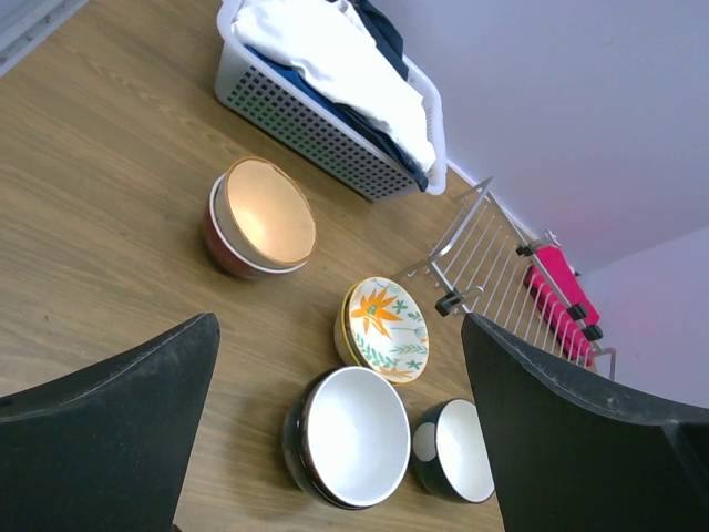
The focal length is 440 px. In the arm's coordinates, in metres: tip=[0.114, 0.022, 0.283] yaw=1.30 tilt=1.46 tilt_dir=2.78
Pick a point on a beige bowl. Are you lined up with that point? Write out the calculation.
Beige bowl: at (264, 215)
Spot straight below the gripper: (118, 441)
Gap right in the image ≈ 0.073 m
Gap up in the image ≈ 0.233 m
Image right, in the arm's axes = (cos(yaw), sin(yaw)) = (cos(1.30), sin(1.30)) = (0.267, 0.964)
Image up, in the arm's axes = (-sin(yaw), cos(yaw)) = (-0.964, 0.267)
Move = gap right × image right + gap up × image up = 0.073 × (0.267, 0.964) + 0.233 × (-0.964, 0.267) = (-0.205, 0.133) m
Goal = tip + move = (0.114, 0.022) + (-0.205, 0.133) = (-0.091, 0.155) m
Length of the move = √((-0.205)² + 0.133²) = 0.244 m
Lined up (within 0.02 m)? 0.244 ≥ 0.02, so no
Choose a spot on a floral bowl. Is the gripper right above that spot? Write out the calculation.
Floral bowl: at (384, 324)
Spot straight below the gripper: (118, 441)
Gap right in the image ≈ 0.253 m
Gap up in the image ≈ 0.163 m
Image right, in the arm's axes = (cos(yaw), sin(yaw)) = (cos(1.30), sin(1.30)) = (0.267, 0.964)
Image up, in the arm's axes = (-sin(yaw), cos(yaw)) = (-0.964, 0.267)
Move = gap right × image right + gap up × image up = 0.253 × (0.267, 0.964) + 0.163 × (-0.964, 0.267) = (-0.090, 0.287) m
Goal = tip + move = (0.114, 0.022) + (-0.090, 0.287) = (0.024, 0.309) m
Length of the move = √((-0.090)² + 0.287²) = 0.301 m
Lined up (within 0.02 m)? 0.301 ≥ 0.02, so no
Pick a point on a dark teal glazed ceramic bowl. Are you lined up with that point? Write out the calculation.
Dark teal glazed ceramic bowl: at (449, 457)
Spot straight below the gripper: (118, 441)
Gap right in the image ≈ 0.318 m
Gap up in the image ≈ 0.015 m (as if seen from straight overhead; perspective puts the point's pixel below the landing spot)
Image right, in the arm's axes = (cos(yaw), sin(yaw)) = (cos(1.30), sin(1.30)) = (0.267, 0.964)
Image up, in the arm's axes = (-sin(yaw), cos(yaw)) = (-0.964, 0.267)
Move = gap right × image right + gap up × image up = 0.318 × (0.267, 0.964) + 0.015 × (-0.964, 0.267) = (0.070, 0.311) m
Goal = tip + move = (0.114, 0.022) + (0.070, 0.311) = (0.184, 0.333) m
Length of the move = √(0.070² + 0.311²) = 0.319 m
Lined up (within 0.02 m)? 0.319 ≥ 0.02, so no
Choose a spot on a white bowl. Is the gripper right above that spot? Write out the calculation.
White bowl: at (358, 437)
Spot straight below the gripper: (118, 441)
Gap right in the image ≈ 0.205 m
Gap up in the image ≈ 0.024 m
Image right, in the arm's axes = (cos(yaw), sin(yaw)) = (cos(1.30), sin(1.30)) = (0.267, 0.964)
Image up, in the arm's axes = (-sin(yaw), cos(yaw)) = (-0.964, 0.267)
Move = gap right × image right + gap up × image up = 0.205 × (0.267, 0.964) + 0.024 × (-0.964, 0.267) = (0.032, 0.204) m
Goal = tip + move = (0.114, 0.022) + (0.032, 0.204) = (0.146, 0.226) m
Length of the move = √(0.032² + 0.204²) = 0.206 m
Lined up (within 0.02 m)? 0.206 ≥ 0.02, so no
